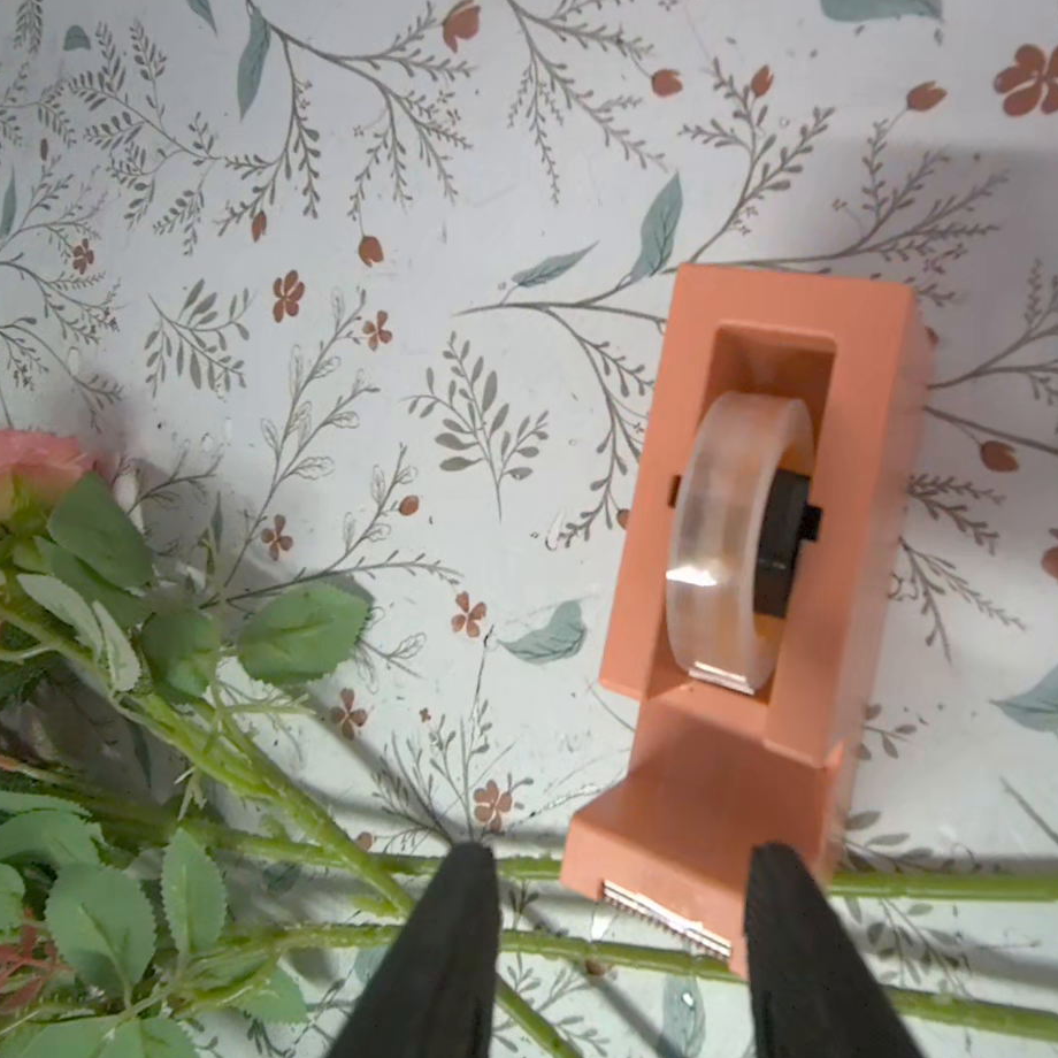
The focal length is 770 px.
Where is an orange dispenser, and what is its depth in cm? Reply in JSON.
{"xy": [795, 358], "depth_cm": 14.4}
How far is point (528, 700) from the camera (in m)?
0.218
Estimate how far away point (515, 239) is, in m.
0.234
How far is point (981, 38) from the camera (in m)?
0.182
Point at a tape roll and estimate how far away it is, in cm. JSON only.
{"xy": [757, 429], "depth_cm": 12.9}
